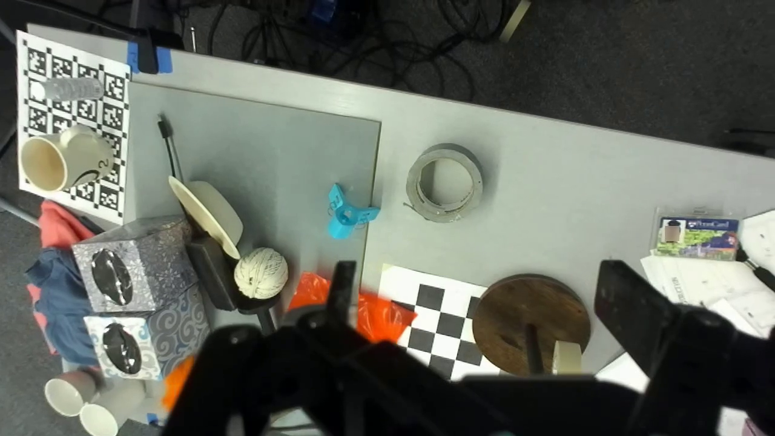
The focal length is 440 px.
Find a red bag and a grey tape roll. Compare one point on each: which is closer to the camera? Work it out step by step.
Red bag: pixel (385, 318), depth ≈ 72.0 cm
Grey tape roll: pixel (437, 212), depth ≈ 61.9 cm
Comparison: 61.9 < 72.0
Closer to the camera: grey tape roll
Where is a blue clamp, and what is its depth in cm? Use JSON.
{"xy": [351, 215], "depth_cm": 63.2}
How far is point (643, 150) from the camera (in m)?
0.57
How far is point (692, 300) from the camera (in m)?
0.61
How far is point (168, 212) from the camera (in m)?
0.78
